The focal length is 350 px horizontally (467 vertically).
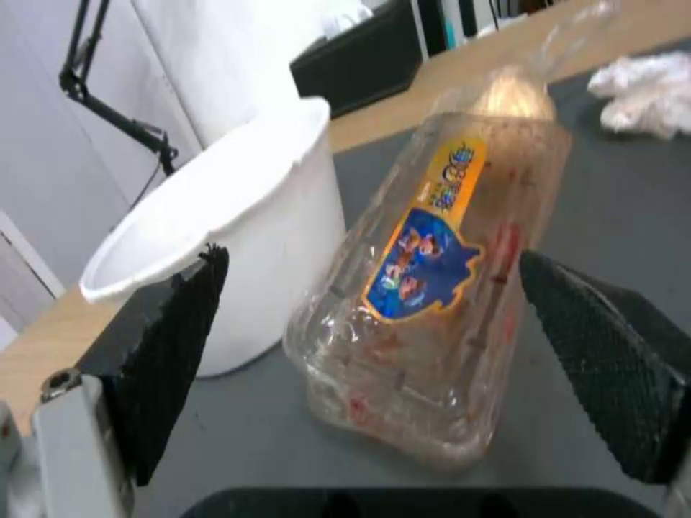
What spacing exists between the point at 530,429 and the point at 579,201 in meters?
0.135

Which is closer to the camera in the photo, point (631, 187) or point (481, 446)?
point (481, 446)

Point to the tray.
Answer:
(425,288)

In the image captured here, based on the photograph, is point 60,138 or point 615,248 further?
point 60,138

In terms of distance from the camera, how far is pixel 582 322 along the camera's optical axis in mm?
91

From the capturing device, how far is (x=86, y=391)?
0.066 meters

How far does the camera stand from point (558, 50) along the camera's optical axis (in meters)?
0.404

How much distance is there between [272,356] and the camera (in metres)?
0.280

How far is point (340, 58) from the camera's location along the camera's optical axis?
0.580 meters

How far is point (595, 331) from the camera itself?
0.086 metres

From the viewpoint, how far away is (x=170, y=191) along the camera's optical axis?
15.24 inches

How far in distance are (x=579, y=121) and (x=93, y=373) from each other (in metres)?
0.348

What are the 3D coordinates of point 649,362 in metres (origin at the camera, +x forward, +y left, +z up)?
(0.071, -0.062, -0.017)

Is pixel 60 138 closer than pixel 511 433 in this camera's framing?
No

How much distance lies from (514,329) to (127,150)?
1.180m

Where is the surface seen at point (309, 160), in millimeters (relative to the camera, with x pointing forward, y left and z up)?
(252, 27, 52)

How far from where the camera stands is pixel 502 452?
0.157 m

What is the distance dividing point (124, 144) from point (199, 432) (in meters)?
1.016
